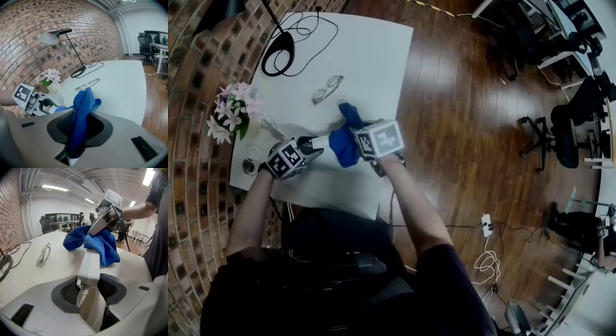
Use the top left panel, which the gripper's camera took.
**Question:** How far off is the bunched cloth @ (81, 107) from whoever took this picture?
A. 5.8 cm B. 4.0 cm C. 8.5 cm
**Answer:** C

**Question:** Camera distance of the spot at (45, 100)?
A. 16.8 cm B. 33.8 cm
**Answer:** A

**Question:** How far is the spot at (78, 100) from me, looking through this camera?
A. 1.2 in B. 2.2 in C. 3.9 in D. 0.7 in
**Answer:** C

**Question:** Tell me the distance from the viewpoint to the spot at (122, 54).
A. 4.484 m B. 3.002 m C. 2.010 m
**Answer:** C

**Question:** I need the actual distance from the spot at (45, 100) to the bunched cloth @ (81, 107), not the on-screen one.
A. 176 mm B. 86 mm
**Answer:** A

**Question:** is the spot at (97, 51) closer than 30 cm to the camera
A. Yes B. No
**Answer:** B

